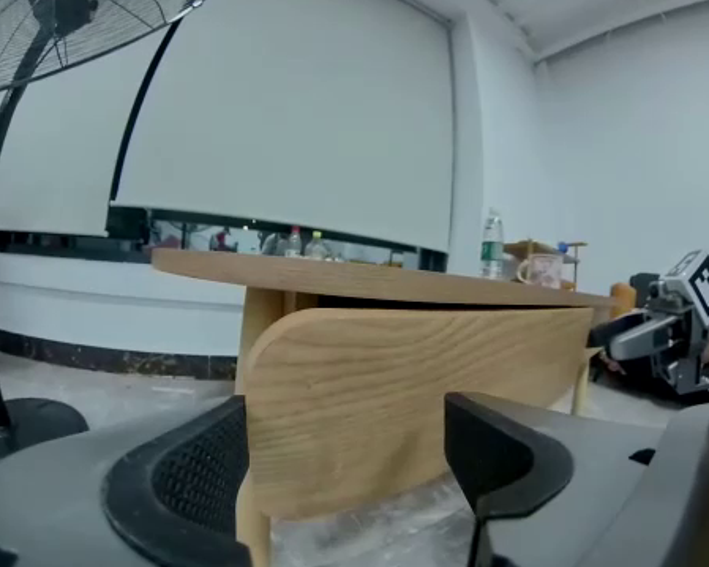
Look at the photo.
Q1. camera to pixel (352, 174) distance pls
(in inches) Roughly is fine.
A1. Roughly 44 inches.

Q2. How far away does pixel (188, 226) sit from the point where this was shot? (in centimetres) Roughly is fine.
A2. Roughly 92 centimetres.

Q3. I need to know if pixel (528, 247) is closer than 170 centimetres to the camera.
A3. Yes.

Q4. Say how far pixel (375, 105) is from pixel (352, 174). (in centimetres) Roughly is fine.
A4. Roughly 46 centimetres.

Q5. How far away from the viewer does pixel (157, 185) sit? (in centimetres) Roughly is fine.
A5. Roughly 76 centimetres.

